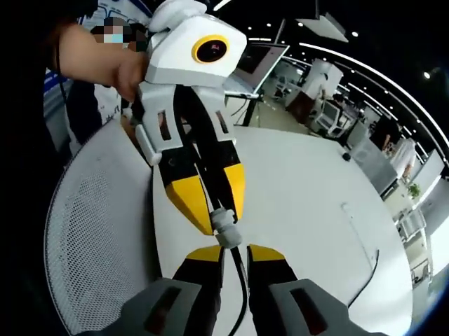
### How far from the camera would you say the gland is? Roughly is fine. Tell me briefly.
11 cm, roughly.

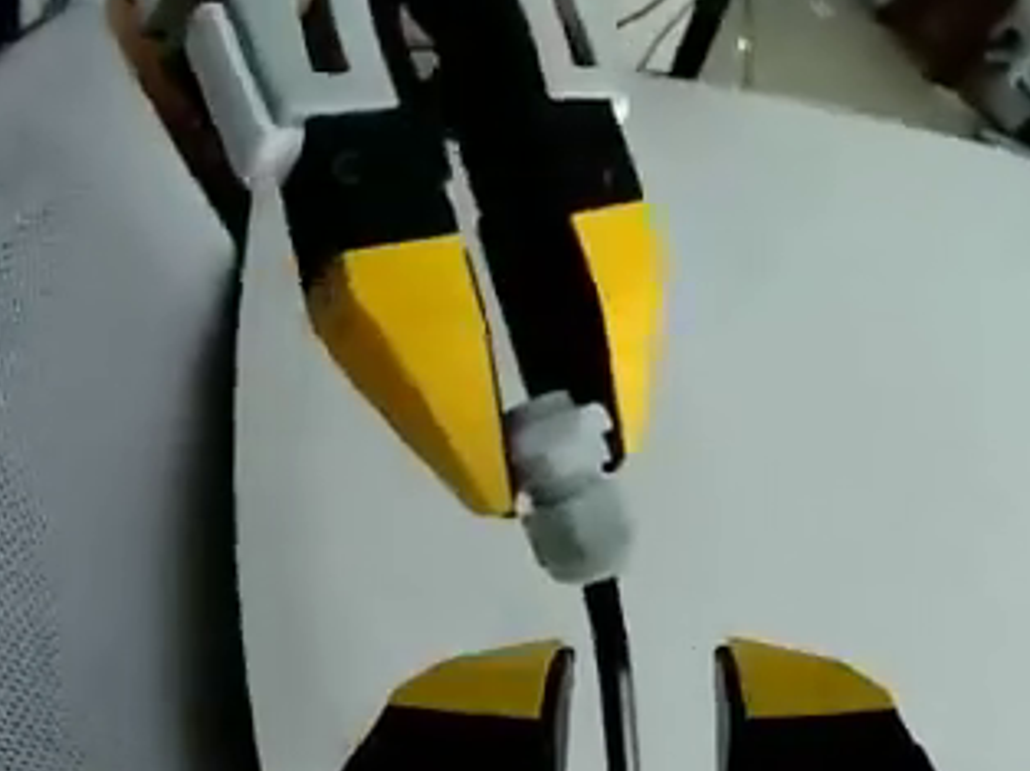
### How far from the camera would you say the gland is? Roughly is fine. Tell me briefly.
12 cm, roughly.

